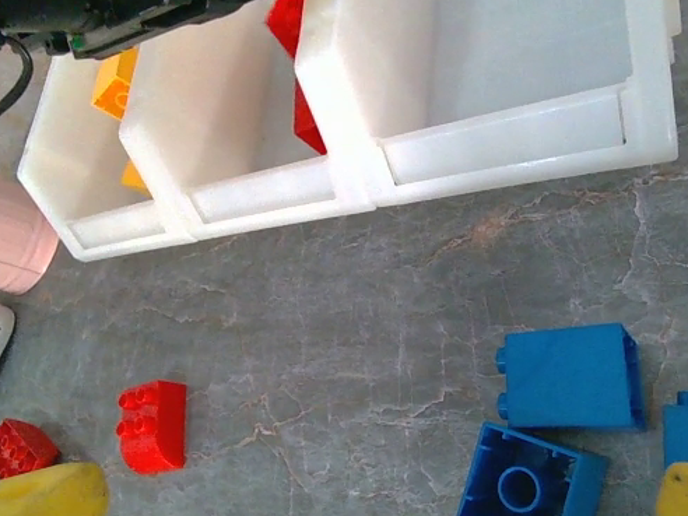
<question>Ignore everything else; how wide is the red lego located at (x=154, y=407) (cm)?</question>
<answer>3.6 centimetres</answer>
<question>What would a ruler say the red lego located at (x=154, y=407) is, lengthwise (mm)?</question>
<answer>51 millimetres</answer>
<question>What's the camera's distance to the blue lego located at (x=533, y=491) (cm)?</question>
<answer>17.0 centimetres</answer>
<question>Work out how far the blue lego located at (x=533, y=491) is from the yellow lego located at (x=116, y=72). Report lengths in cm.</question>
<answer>34.7 centimetres</answer>
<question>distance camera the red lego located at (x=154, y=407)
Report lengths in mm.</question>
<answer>299 millimetres</answer>
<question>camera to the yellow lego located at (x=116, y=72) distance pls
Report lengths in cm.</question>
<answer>35.0 centimetres</answer>
